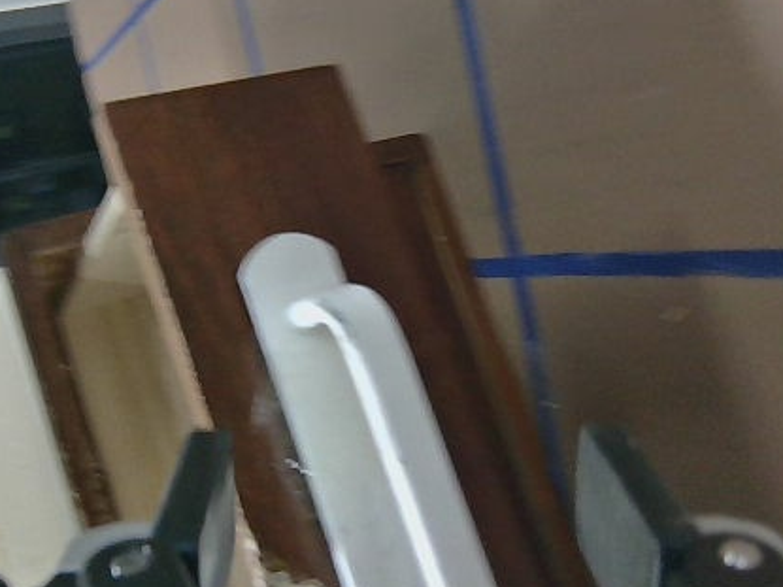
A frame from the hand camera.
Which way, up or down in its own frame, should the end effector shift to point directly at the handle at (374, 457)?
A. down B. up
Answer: A.
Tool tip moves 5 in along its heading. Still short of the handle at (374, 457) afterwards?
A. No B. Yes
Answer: A.
